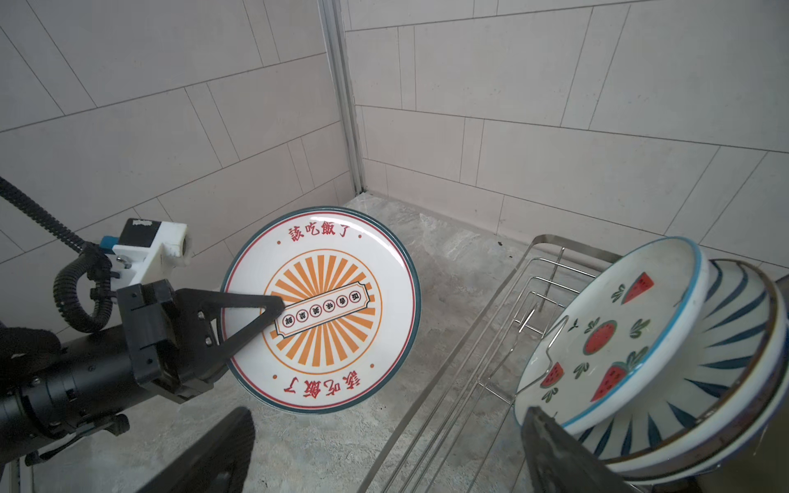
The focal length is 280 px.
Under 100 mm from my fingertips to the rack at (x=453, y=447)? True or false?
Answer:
False
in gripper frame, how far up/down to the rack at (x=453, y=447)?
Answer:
Down 220 mm
